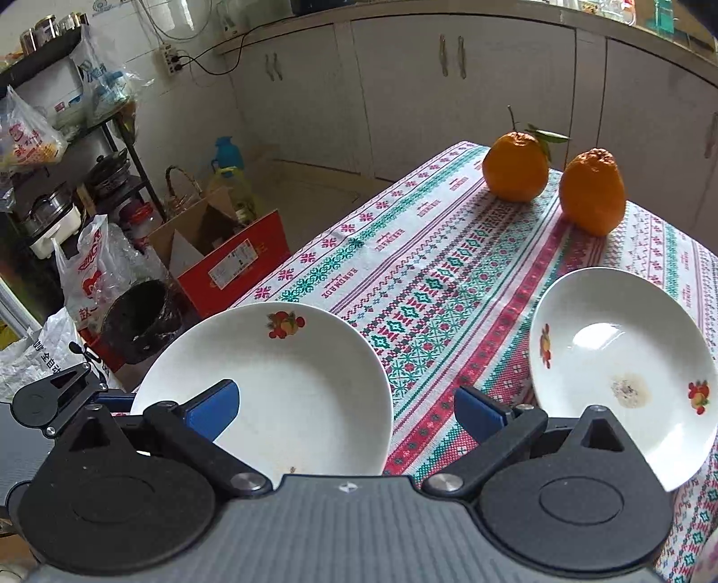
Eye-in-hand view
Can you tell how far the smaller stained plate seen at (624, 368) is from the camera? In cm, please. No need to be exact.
It's 19 centimetres away.
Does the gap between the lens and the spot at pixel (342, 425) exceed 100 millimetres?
yes
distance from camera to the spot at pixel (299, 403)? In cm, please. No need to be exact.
Approximately 22 centimetres.
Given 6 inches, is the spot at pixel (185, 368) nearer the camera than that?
no
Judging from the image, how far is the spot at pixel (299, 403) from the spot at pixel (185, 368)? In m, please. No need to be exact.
Around 0.09 metres.
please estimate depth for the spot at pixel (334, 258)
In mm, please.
315 millimetres, roughly.
